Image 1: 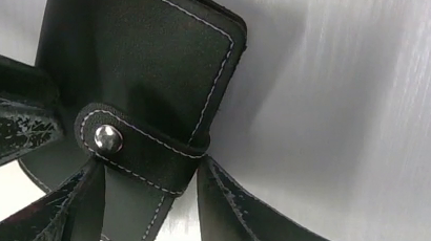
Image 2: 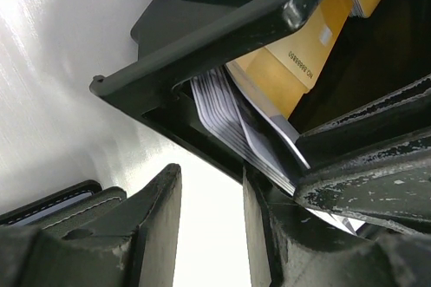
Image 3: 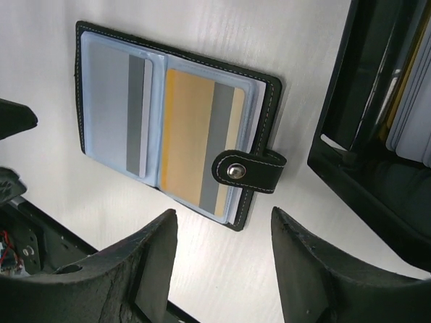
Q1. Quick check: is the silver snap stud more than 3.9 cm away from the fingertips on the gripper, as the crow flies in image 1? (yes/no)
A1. No

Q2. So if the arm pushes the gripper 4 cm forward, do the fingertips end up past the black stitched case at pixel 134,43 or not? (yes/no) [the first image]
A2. Yes

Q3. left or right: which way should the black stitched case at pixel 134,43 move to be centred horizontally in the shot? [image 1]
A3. right

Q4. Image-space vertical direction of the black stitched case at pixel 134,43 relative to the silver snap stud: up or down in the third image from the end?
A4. up

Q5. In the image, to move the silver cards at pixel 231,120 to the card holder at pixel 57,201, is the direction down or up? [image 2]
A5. down

